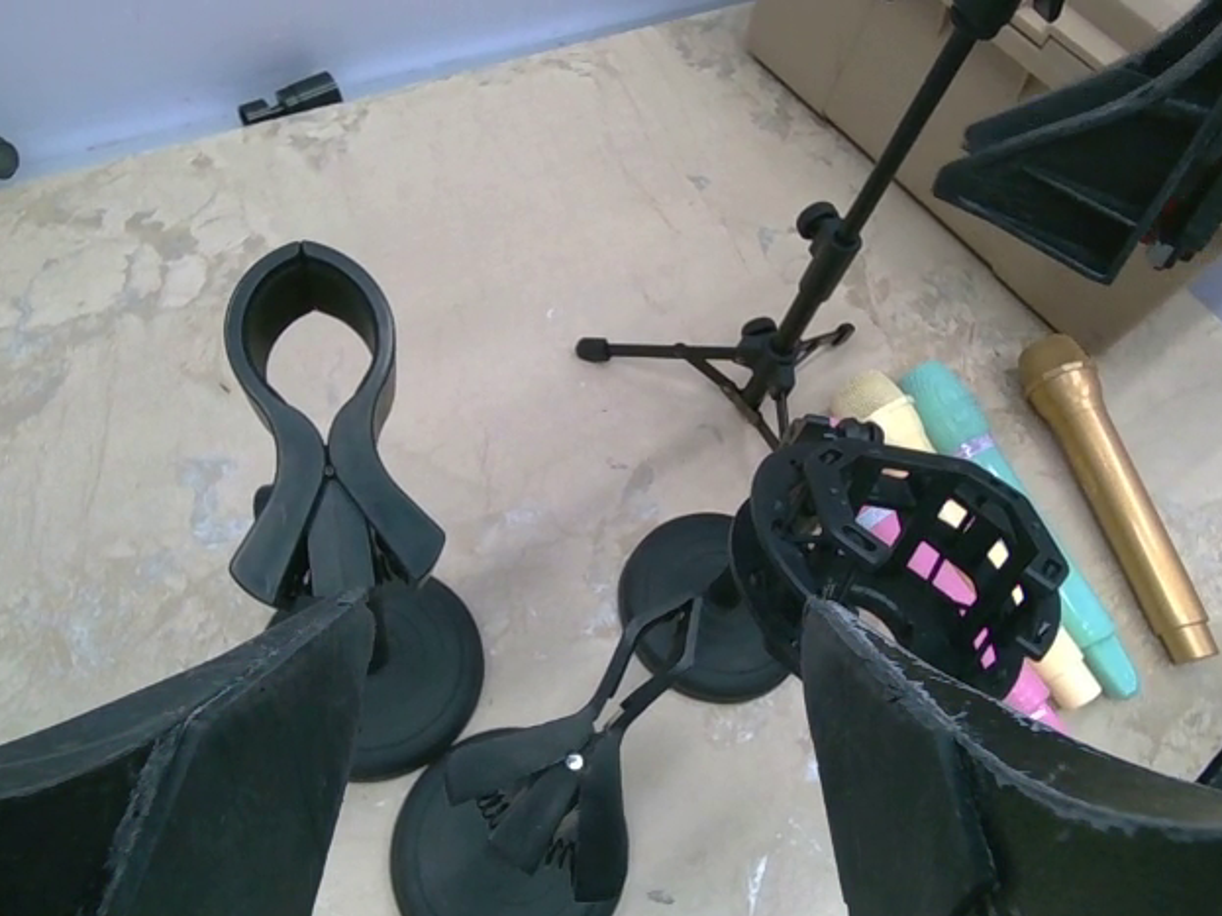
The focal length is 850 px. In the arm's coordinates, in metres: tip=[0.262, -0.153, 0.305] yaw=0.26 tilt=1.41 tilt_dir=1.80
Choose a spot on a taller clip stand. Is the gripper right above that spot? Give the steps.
Taller clip stand: pixel (773, 348)
Where the gripper would land: (505, 856)
Error right in the image ≈ 0.131 m
Error up in the image ≈ 0.265 m
Image right, in the arm's axes = (cos(yaw), sin(yaw)) = (cos(0.26), sin(0.26)) = (0.966, 0.257)
Image up, in the arm's axes = (-sin(yaw), cos(yaw)) = (-0.257, 0.966)
Move = error right * image right + error up * image up = 0.131 * (0.966, 0.257) + 0.265 * (-0.257, 0.966) = (0.058, 0.290) m
Target = tip + move = (0.262, -0.153) + (0.058, 0.290) = (0.320, 0.137) m
Distance to move = sqrt(0.058^2 + 0.290^2) = 0.296 m
Lined up (within 0.02 m)? 0.296 >= 0.02, so no
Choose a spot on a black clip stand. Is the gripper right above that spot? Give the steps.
Black clip stand: pixel (340, 538)
Where the gripper would land: (505, 856)
Error right in the image ≈ -0.057 m
Error up in the image ≈ 0.044 m
Image right, in the arm's axes = (cos(yaw), sin(yaw)) = (cos(0.26), sin(0.26)) = (0.966, 0.257)
Image up, in the arm's axes = (-sin(yaw), cos(yaw)) = (-0.257, 0.966)
Move = error right * image right + error up * image up = -0.057 * (0.966, 0.257) + 0.044 * (-0.257, 0.966) = (-0.066, 0.028) m
Target = tip + move = (0.262, -0.153) + (-0.066, 0.028) = (0.196, -0.125) m
Distance to move = sqrt((-0.066)^2 + 0.028^2) = 0.072 m
Lined up (within 0.02 m)? 0.072 >= 0.02, so no
